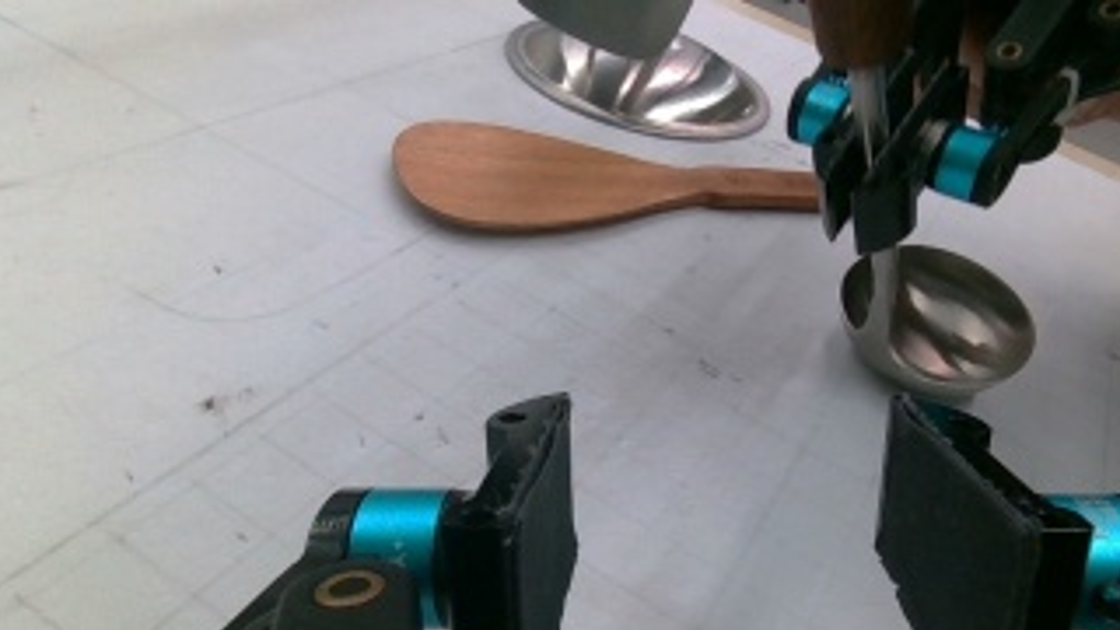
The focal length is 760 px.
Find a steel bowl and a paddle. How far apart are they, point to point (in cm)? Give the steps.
Steel bowl: at (936, 316), depth ≈ 27.8 cm
Paddle: at (561, 173), depth ≈ 31.1 cm
Offset in the image plane ≈ 15.5 cm
Depth offset = 31.1 - 27.8 = 3.3 cm
Total distance = sqrt(offset in the image plane^2 + depth offset^2) = sqrt(15.5^2 + 3.3^2) = 15.8 cm
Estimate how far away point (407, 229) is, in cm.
27.0
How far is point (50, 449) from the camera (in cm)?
17.7
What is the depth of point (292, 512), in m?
0.18
